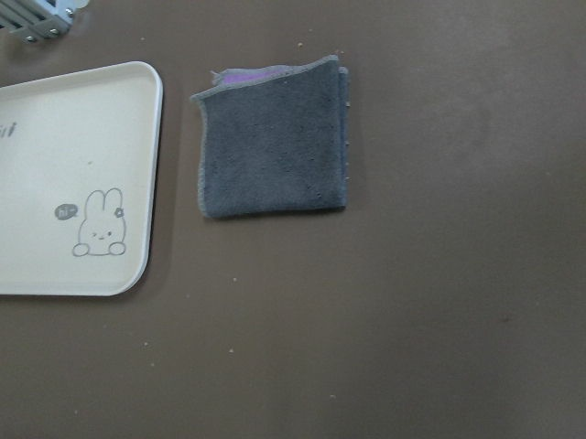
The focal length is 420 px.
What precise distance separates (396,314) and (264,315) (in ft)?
0.331

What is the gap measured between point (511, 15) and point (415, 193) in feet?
0.496

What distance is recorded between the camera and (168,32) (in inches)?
16.23

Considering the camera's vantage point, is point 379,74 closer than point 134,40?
Yes

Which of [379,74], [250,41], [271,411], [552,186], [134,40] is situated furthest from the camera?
[134,40]

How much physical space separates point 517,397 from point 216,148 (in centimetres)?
28.6

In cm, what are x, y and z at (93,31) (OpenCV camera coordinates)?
(-21.0, -19.7, 44.4)

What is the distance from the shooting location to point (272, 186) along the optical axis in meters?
0.336

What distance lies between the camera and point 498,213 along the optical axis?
29.0 centimetres

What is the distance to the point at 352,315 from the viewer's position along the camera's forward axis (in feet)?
1.010

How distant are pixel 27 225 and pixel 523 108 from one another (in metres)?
0.453

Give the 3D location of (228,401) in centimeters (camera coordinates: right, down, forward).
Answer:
(-5.0, 14.2, 32.5)

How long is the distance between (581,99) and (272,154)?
22.3 centimetres

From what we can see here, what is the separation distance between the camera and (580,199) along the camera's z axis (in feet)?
0.905

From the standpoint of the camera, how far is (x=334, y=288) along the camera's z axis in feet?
1.035

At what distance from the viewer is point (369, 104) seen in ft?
1.096

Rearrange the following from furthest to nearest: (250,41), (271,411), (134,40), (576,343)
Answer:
(134,40) > (250,41) > (271,411) > (576,343)

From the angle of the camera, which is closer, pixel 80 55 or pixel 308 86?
pixel 308 86

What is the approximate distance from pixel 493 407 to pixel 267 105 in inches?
10.80

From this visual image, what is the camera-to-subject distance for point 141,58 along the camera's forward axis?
0.416 m

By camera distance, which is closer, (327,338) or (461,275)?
(461,275)

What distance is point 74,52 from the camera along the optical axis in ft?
1.467

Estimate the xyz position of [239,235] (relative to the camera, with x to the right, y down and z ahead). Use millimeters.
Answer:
(-44, 14, 348)
